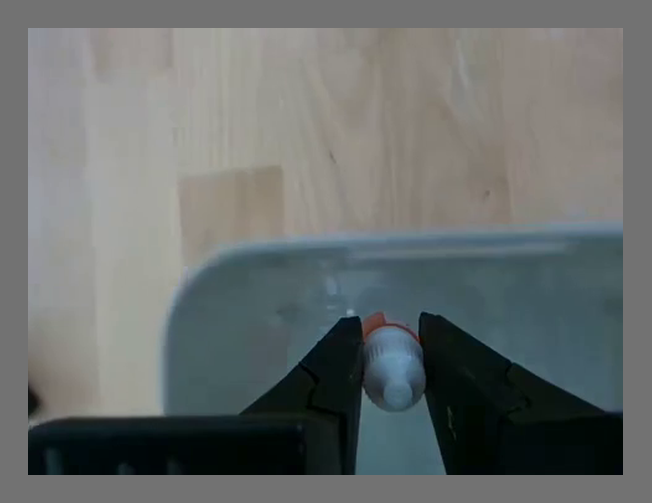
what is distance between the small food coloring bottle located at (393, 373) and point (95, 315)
The segment joining the small food coloring bottle located at (393, 373) and point (95, 315) has a length of 162 millimeters.
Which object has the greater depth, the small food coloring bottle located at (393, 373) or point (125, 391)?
When the small food coloring bottle located at (393, 373) and point (125, 391) are compared by camera distance, the farther is point (125, 391).
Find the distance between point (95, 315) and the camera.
Measured from the camera, point (95, 315) is 192 millimeters away.
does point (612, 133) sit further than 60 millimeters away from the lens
Yes
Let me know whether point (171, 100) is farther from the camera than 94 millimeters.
Yes
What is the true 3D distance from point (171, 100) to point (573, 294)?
Point (573, 294) lies at a distance from point (171, 100) of about 188 millimeters.
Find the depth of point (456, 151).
The image puts point (456, 151) at a depth of 158 millimeters.
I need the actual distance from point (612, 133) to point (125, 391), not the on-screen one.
Point (612, 133) and point (125, 391) are 231 millimeters apart.
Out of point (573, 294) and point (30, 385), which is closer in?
Between point (573, 294) and point (30, 385), the lens is nearest to point (573, 294).
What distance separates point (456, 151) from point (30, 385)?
Taking depth into account, point (456, 151) and point (30, 385) are 222 millimeters apart.
